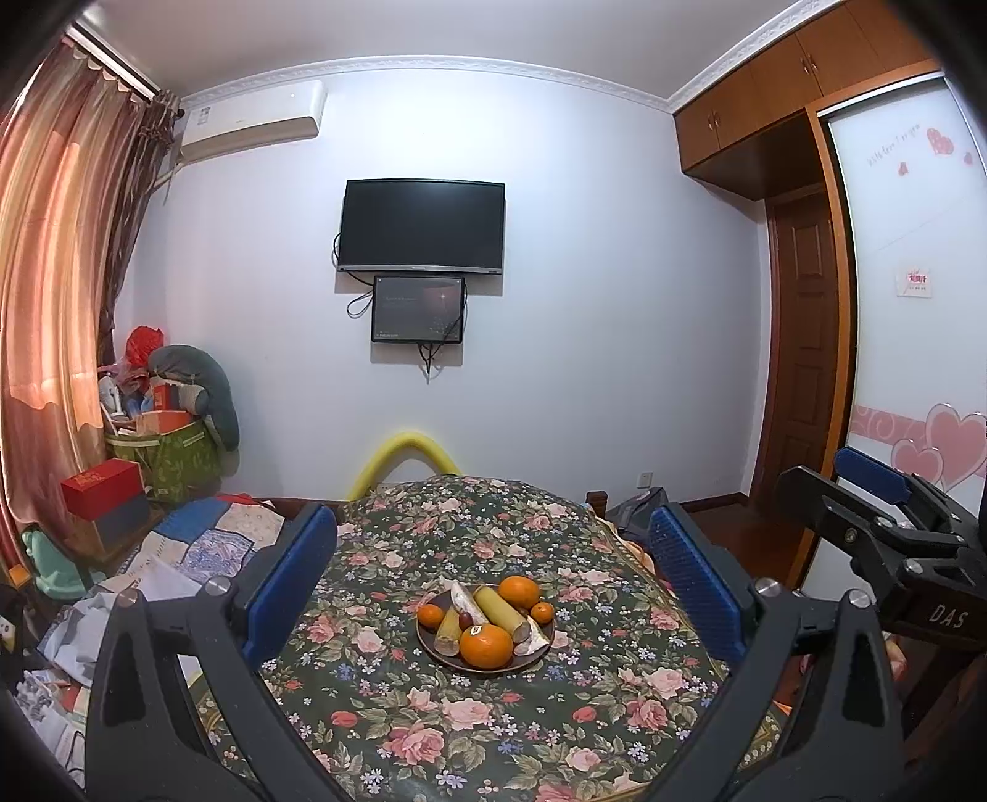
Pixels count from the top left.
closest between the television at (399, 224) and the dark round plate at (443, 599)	dark round plate
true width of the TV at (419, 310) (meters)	0.39
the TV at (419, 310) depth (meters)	1.57
